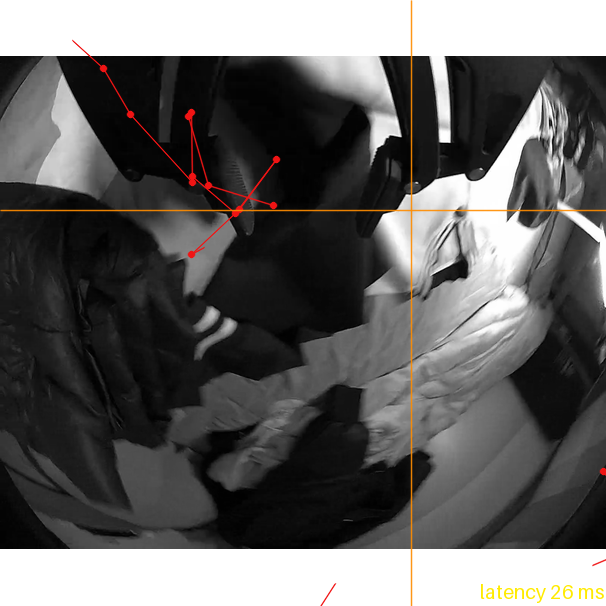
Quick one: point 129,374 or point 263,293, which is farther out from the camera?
point 263,293
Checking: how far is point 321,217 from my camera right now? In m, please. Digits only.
0.171
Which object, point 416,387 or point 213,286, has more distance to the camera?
point 416,387
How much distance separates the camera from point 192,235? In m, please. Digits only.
0.164
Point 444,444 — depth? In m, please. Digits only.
0.676
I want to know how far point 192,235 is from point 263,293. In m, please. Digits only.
0.084
